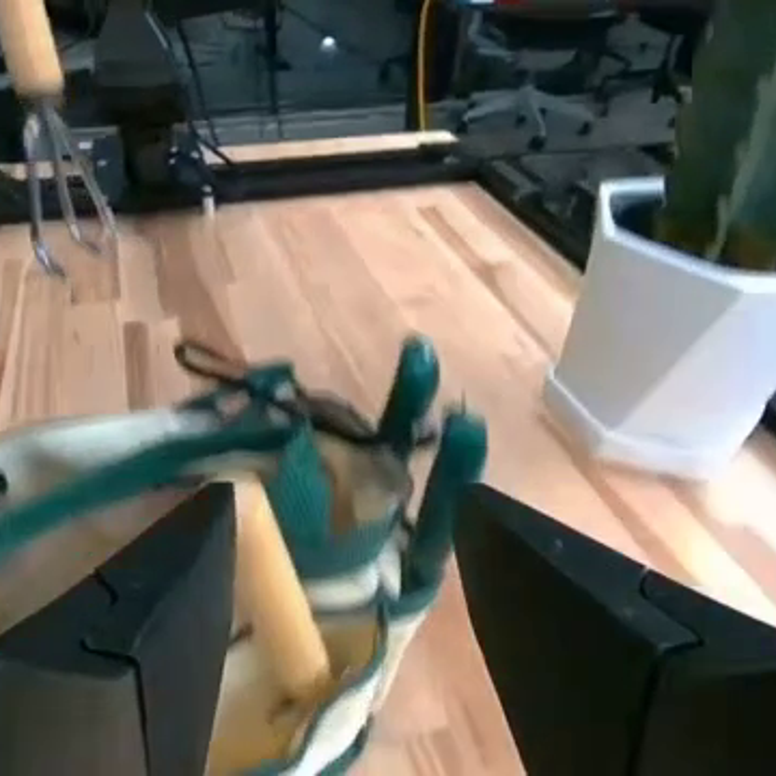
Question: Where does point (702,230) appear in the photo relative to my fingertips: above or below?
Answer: Above

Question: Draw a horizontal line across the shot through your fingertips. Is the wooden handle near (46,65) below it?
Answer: No

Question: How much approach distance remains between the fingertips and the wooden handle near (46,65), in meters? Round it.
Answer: 0.15 m

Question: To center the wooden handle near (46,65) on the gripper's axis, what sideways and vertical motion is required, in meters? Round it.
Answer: Left: 0.09 m / up: 0.08 m

